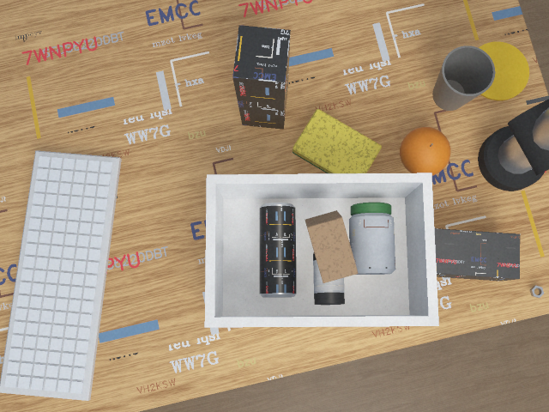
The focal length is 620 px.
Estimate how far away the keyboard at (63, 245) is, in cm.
90.6
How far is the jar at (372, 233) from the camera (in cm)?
86.1
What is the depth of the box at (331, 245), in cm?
77.9
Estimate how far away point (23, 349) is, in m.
0.888
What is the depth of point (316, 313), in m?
0.907
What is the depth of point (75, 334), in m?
0.891
